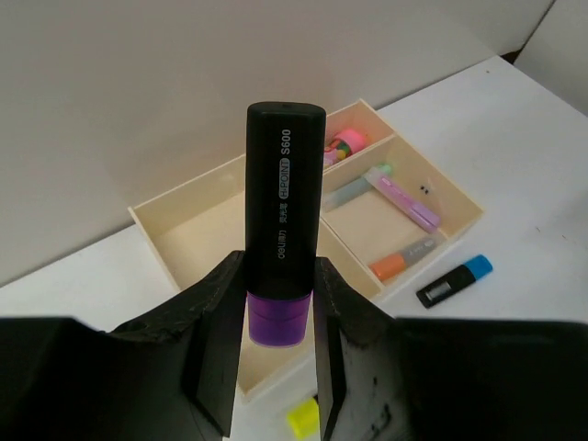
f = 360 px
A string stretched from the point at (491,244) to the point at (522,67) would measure 49.1 cm.
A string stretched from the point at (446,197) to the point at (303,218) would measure 38.0 cm.
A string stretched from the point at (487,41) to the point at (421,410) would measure 78.5 cm.
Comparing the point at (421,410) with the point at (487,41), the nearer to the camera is the point at (421,410).
